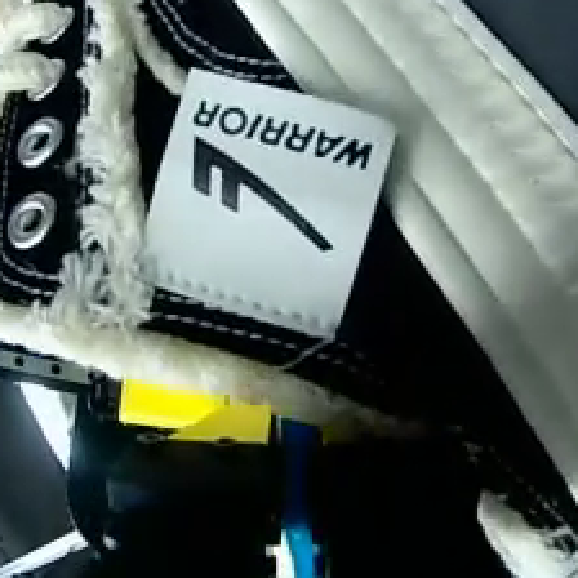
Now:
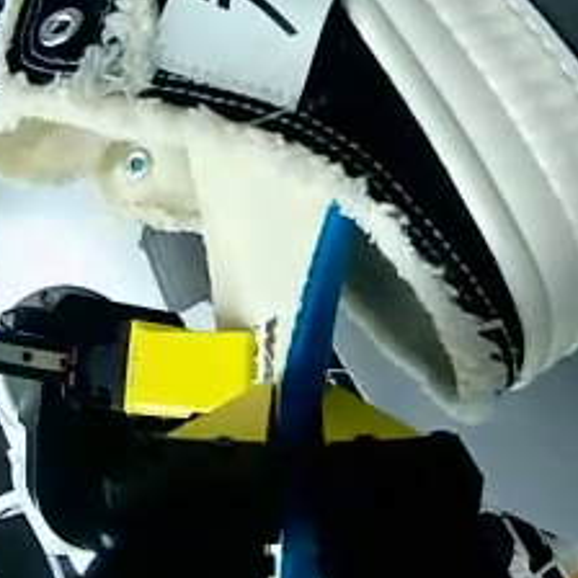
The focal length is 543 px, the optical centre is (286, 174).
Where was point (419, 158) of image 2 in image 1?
[485, 394]
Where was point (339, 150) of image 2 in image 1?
[391, 396]
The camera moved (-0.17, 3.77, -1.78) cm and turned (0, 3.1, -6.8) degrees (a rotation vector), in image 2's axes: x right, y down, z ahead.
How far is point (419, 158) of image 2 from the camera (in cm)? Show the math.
Match in image 1: (485, 394)
Lens distortion: too large to triangulate
Estimated depth ≈ 9.4 cm
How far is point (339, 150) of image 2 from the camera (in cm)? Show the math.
Match in image 1: (391, 396)
Lens distortion: too large to triangulate
Estimated depth ≈ 9.2 cm
